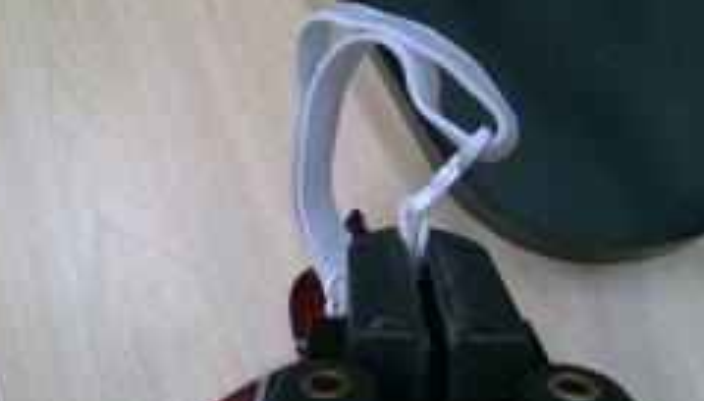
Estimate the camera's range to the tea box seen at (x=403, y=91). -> This photo doesn't show any tea box.
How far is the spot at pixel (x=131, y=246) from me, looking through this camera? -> about 0.276 meters
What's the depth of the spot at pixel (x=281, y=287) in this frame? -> about 0.264 meters
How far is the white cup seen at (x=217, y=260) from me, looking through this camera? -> I can't find the white cup in this picture.
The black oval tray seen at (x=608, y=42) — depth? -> about 0.282 meters
